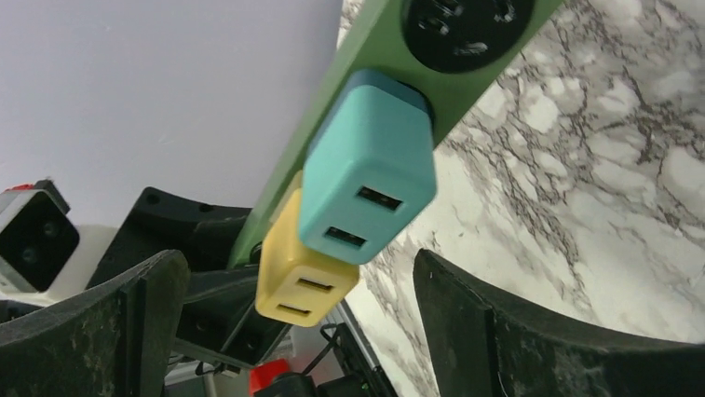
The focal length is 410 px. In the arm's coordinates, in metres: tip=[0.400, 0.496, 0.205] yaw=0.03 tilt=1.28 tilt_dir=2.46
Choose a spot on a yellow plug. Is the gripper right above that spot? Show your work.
Yellow plug: pixel (305, 280)
Spot straight below the gripper: (618, 214)
Gap right in the picture ≈ 0.022 m, after correcting for the viewing angle (in raw pixels, the point is left of the landing spot)
Gap up in the picture ≈ 0.000 m
Picture right, in the arm's axes = (cos(yaw), sin(yaw)) = (cos(0.03), sin(0.03)) = (1.000, 0.030)
Picture up, in the arm's axes = (-sin(yaw), cos(yaw)) = (-0.030, 1.000)
Move = gap right × picture right + gap up × picture up = 0.022 × (1.000, 0.030) + 0.000 × (-0.030, 1.000) = (0.022, 0.001) m
Target = tip + move = (0.400, 0.496) + (0.022, 0.001) = (0.422, 0.497) m
Distance to move = √(0.022² + 0.001²) = 0.022 m
Lined up (within 0.02 m)? 0.022 ≥ 0.02, so no
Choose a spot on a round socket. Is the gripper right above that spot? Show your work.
Round socket: pixel (465, 16)
Spot straight below the gripper: (618, 214)
Gap right in the picture ≈ 0.052 m, after correcting for the viewing angle (in raw pixels, the point is left of the landing spot)
Gap up in the picture ≈ 0.073 m
Picture right, in the arm's axes = (cos(yaw), sin(yaw)) = (cos(0.03), sin(0.03)) = (1.000, 0.030)
Picture up, in the arm's axes = (-sin(yaw), cos(yaw)) = (-0.030, 1.000)
Move = gap right × picture right + gap up × picture up = 0.052 × (1.000, 0.030) + 0.073 × (-0.030, 1.000) = (0.050, 0.075) m
Target = tip + move = (0.400, 0.496) + (0.050, 0.075) = (0.450, 0.571) m
Distance to move = √(0.050² + 0.075²) = 0.090 m
Lined up (within 0.02 m)? 0.090 ≥ 0.02, so no
